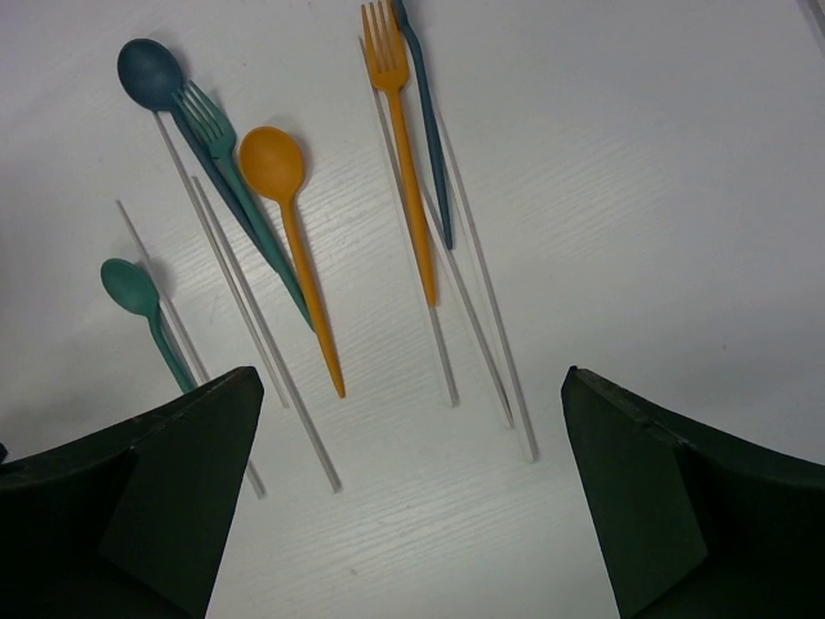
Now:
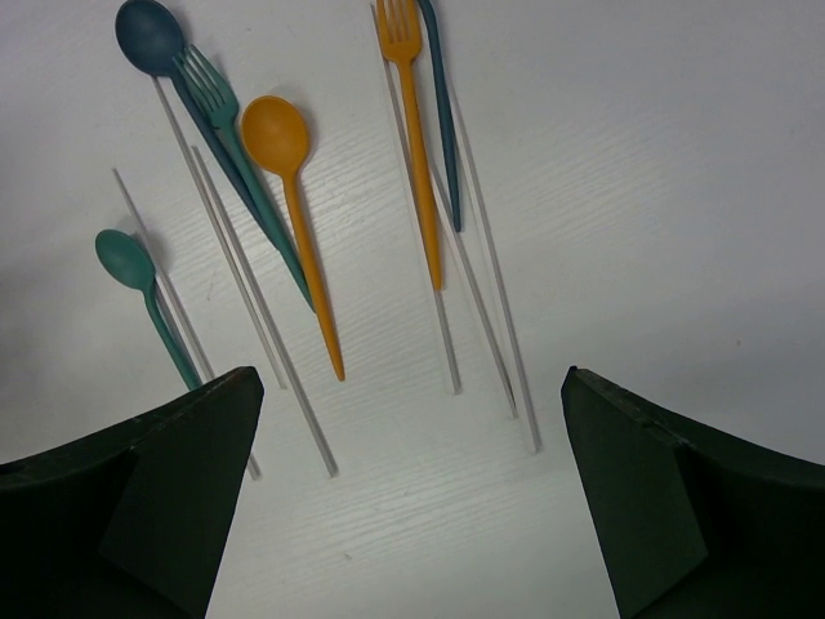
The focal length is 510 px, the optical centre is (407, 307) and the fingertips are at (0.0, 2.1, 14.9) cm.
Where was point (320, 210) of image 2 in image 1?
[316, 233]
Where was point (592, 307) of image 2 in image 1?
[584, 317]
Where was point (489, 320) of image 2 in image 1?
[483, 333]
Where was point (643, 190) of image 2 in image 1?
[631, 200]
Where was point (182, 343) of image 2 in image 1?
[187, 367]
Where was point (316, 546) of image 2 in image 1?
[322, 562]
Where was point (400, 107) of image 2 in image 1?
[390, 133]
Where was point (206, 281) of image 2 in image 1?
[209, 305]
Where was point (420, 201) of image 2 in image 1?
[413, 222]
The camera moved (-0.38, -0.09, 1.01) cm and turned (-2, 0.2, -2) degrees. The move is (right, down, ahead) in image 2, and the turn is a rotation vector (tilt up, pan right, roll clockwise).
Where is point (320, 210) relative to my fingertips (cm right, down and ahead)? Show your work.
Match in image 1: (316, 233)
Lens distortion: small
Corrected for the turn = (316, 233) rotated by (2, -0.2, 2) degrees = (317, 211)
Shift in x = 317 - 320 = -3 px, too small to triangulate
Depth: about 31.3 cm
Right of the camera = (x - centre x) * depth / focal length = (320 - 407) * 31.3 / 510 = -5.3 cm
Down from the camera = (y - centre y) * depth / focal length = (210 - 307) * 31.3 / 510 = -6.0 cm
Offset = (right, down, depth) - fingertips = (-5.3, -6.0, 31.3) - (0.0, 2.1, 14.9) = (-5.3, -8.1, 16.4) cm
Between the fingers? no
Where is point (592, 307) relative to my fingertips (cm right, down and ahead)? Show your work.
Match in image 1: (584, 317)
Lens distortion: small, but there's too little parallax to triangulate reliably
Depth: about 28.4 cm
Right of the camera = (x - centre x) * depth / focal length = (592 - 407) * 28.4 / 510 = 10.3 cm
Down from the camera = (y - centre y) * depth / focal length = (307 - 307) * 28.4 / 510 = 0.0 cm
Offset = (right, down, depth) - fingertips = (10.3, 0.0, 28.4) - (0.0, 2.1, 14.9) = (10.3, -2.1, 13.5) cm
Between the fingers? no
